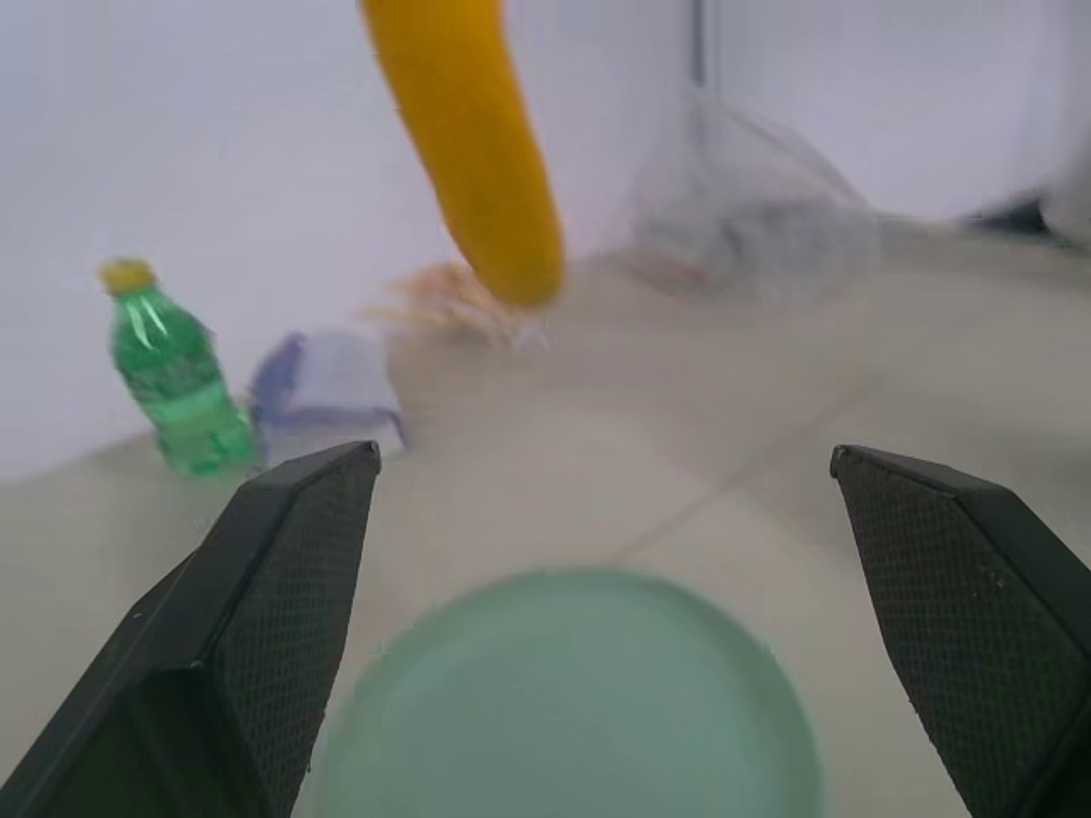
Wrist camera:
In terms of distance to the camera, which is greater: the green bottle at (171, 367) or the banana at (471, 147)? The green bottle.
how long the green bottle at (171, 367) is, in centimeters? 16.9 centimeters end to end.
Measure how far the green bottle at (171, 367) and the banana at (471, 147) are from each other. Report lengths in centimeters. That's roughly 38.5 centimeters.
